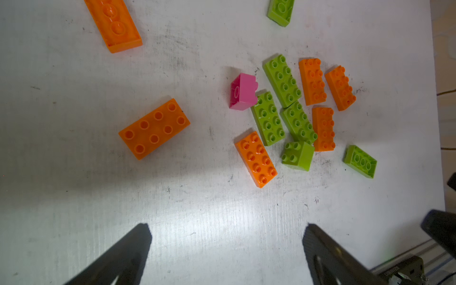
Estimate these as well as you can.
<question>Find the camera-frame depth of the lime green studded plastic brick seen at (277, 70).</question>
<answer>0.217 m</answer>
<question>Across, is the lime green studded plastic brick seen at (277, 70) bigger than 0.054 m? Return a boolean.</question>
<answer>false</answer>
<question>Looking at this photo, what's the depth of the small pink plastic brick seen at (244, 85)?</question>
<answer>0.176 m</answer>
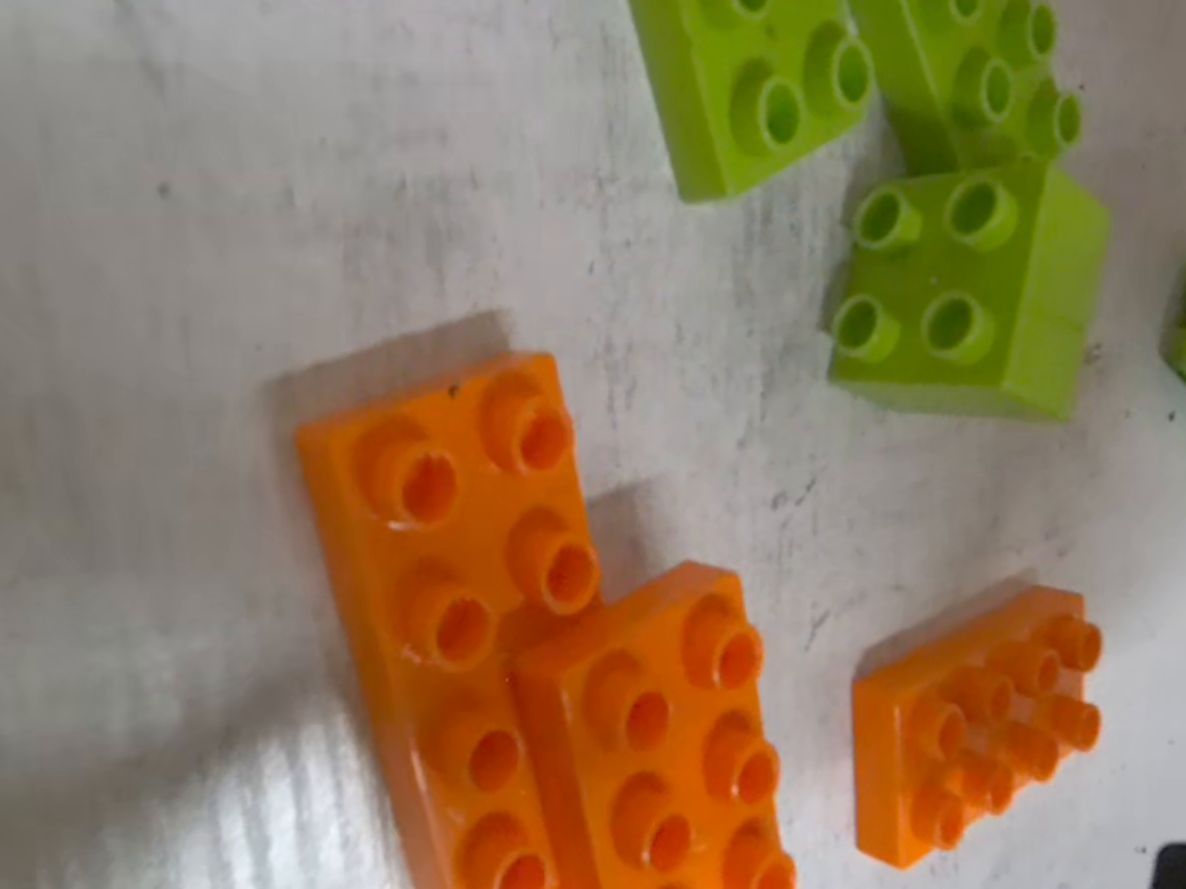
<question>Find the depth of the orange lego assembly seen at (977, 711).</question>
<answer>0.190 m</answer>
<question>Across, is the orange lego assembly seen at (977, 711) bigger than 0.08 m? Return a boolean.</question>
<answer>false</answer>
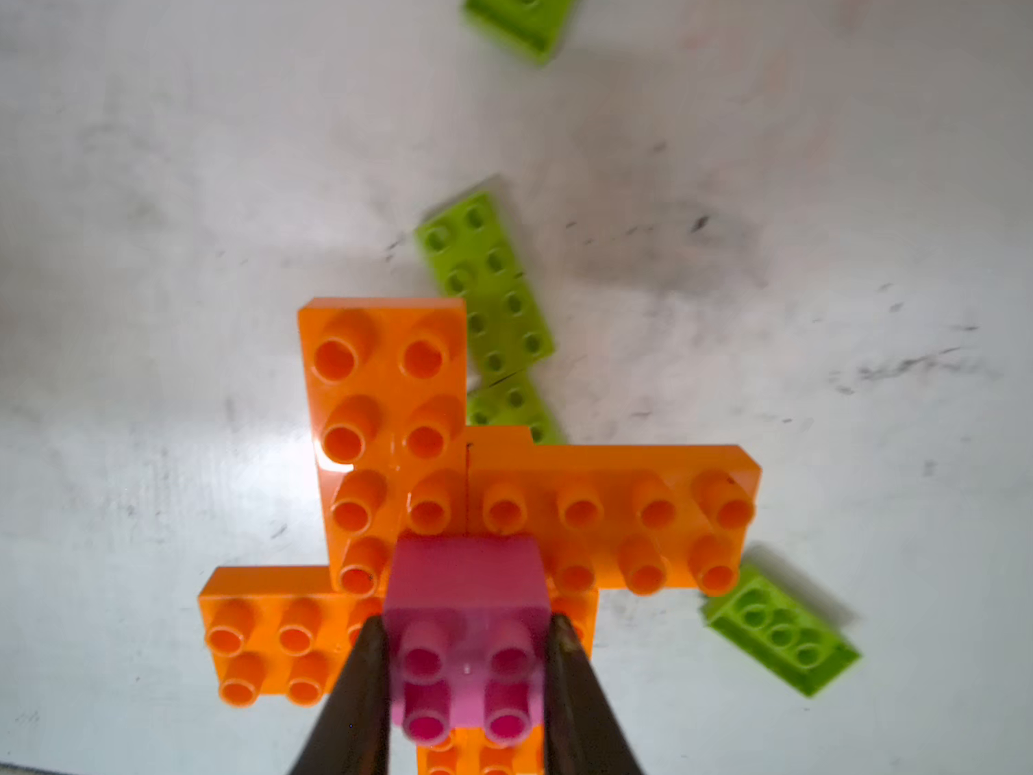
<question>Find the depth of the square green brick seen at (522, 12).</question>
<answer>0.159 m</answer>
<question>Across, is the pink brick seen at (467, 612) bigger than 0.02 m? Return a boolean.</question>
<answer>true</answer>
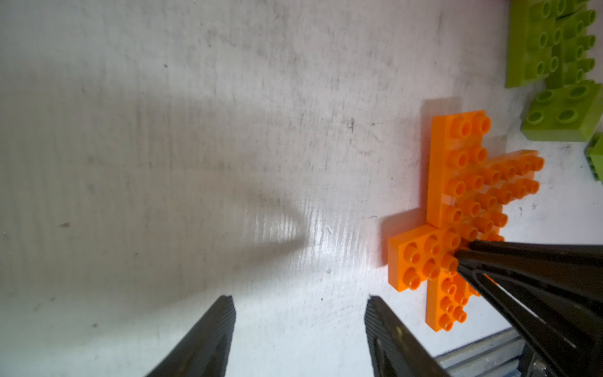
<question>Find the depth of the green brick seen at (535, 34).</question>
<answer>0.135 m</answer>
